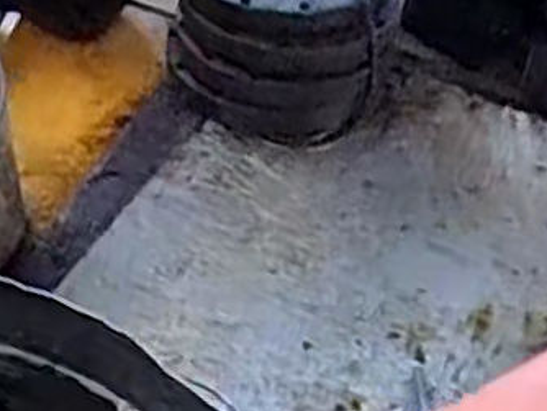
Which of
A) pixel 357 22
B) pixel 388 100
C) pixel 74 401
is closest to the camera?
pixel 74 401

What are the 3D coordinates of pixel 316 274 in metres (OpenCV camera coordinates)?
(0.048, 0.076, 1.135)

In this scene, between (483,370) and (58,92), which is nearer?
(483,370)

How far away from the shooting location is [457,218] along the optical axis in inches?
49.13

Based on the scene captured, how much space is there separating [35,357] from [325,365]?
489 mm

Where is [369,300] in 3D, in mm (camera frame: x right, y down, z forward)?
(104, 103, 1123)

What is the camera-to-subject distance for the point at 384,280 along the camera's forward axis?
3.749ft

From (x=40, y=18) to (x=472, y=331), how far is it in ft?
2.182

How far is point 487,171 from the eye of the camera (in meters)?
1.312

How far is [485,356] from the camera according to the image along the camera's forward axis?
1094 millimetres

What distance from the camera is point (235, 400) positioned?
99.3cm

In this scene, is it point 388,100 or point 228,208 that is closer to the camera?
point 228,208

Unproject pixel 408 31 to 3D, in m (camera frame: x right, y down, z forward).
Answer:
(0.189, -0.241, 1.481)

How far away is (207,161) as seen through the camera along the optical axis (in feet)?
3.961

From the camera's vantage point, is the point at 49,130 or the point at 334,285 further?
the point at 49,130

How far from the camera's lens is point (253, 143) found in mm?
1249

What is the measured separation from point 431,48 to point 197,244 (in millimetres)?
528

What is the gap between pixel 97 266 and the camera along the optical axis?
1082 millimetres

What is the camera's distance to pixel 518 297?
1149mm

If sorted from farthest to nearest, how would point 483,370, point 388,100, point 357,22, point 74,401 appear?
point 388,100 → point 357,22 → point 483,370 → point 74,401

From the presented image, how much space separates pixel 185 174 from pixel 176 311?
0.630 feet

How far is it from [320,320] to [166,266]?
0.566ft

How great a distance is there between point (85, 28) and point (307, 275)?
0.456 m
